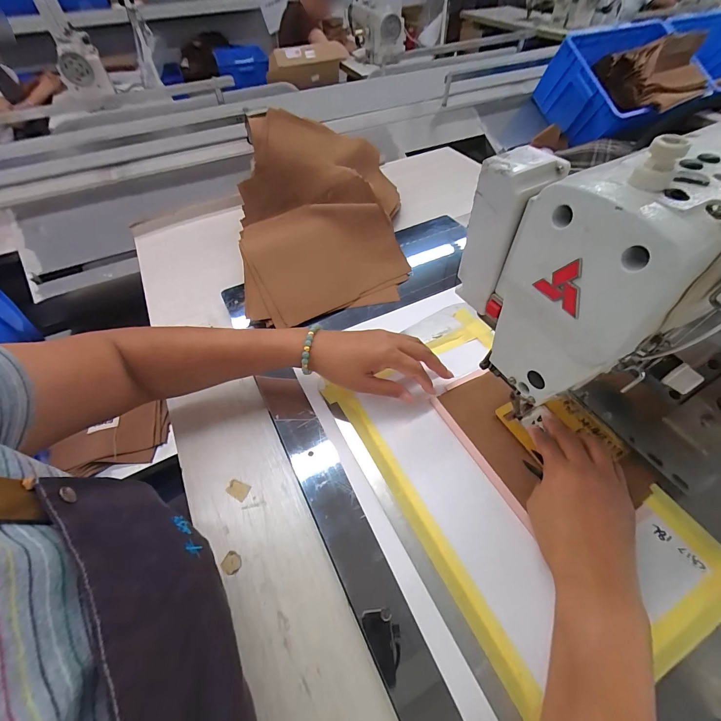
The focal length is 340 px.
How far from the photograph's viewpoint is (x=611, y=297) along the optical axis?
0.202 metres

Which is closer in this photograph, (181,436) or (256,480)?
(256,480)

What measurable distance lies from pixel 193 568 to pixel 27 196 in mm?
1152

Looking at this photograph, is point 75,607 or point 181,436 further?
point 181,436

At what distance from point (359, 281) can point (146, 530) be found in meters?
0.408

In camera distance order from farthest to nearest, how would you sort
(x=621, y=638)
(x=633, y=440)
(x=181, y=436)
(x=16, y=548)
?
(x=181, y=436) > (x=633, y=440) > (x=621, y=638) > (x=16, y=548)

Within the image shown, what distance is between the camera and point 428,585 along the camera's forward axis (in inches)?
11.57

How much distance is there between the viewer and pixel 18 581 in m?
0.172

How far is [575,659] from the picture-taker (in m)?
0.219

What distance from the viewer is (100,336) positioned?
0.352 m

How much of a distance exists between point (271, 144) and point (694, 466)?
718 millimetres

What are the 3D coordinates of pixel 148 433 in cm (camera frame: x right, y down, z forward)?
(-43.4, 15.0, 69.1)

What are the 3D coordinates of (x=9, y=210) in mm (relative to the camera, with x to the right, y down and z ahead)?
(-912, -389, 876)

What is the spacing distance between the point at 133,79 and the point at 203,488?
2.347m

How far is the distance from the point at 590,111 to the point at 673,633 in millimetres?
1534

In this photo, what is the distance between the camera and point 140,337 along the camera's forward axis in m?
0.364

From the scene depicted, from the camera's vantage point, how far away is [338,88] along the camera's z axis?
138.7 centimetres

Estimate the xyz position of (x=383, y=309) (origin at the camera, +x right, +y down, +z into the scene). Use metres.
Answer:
(0.035, -0.077, 0.507)

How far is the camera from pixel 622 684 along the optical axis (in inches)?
8.20

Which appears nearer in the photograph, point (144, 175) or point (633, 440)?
point (633, 440)

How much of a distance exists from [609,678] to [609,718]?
1.9 cm

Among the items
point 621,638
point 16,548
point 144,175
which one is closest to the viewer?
point 16,548

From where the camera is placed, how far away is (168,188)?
97.8cm
